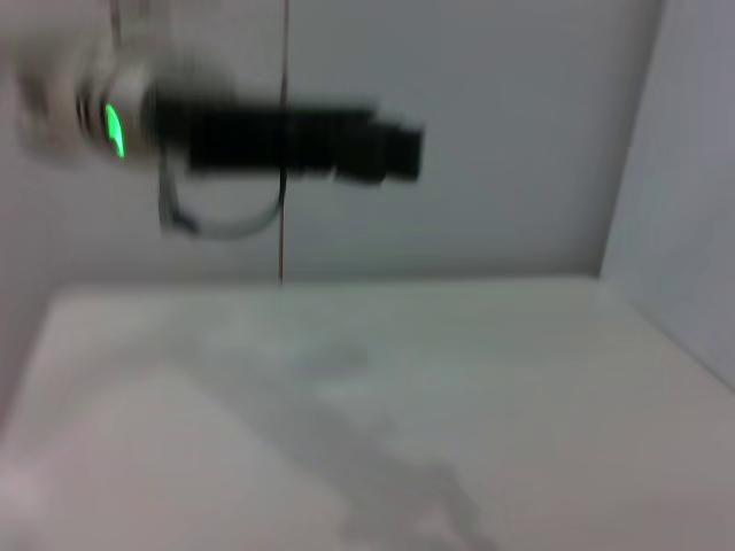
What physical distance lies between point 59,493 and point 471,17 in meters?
0.576

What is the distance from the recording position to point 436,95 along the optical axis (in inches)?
29.61

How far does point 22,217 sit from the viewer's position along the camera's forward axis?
69.5 centimetres

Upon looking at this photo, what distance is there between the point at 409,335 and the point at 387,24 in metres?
0.315

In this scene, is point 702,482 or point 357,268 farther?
point 357,268

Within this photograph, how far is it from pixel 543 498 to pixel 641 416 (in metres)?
0.154

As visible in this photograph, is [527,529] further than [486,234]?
No

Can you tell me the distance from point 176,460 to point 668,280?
545 millimetres

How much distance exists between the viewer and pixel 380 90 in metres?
0.733

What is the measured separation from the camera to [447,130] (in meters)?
0.773

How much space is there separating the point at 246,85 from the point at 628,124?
44.9 centimetres

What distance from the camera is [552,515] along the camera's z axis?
0.482m

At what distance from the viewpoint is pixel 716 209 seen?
0.691 m

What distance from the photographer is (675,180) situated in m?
0.747

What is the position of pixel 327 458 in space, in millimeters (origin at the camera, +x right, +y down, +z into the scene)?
(-36, 137, 526)

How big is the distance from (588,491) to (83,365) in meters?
0.434

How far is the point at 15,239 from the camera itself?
0.702 meters

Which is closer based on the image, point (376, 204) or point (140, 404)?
point (140, 404)

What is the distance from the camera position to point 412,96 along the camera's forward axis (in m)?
0.745

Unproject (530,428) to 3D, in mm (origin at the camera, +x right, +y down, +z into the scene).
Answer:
(127, 125, 575)

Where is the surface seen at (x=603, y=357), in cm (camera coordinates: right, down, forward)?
(22.6, 8.0, 69.3)
